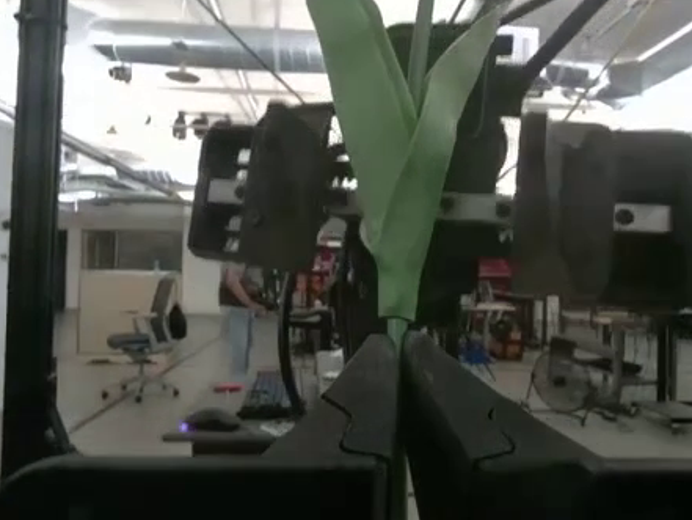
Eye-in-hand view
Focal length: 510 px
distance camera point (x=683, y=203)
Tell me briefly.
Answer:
The z-distance from the camera to point (x=683, y=203) is 16.9 centimeters.
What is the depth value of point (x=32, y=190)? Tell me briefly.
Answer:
Looking through the camera, point (x=32, y=190) is about 52.5 centimeters away.
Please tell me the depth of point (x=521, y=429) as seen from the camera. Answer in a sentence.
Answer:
From the viewpoint of this photo, point (x=521, y=429) is 6.5 centimeters away.
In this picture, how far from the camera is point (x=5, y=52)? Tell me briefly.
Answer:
The photo places point (x=5, y=52) at a depth of 351.6 centimeters.
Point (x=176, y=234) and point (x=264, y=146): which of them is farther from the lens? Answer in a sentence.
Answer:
Measured from the camera, the farther of point (x=176, y=234) and point (x=264, y=146) is point (x=176, y=234).
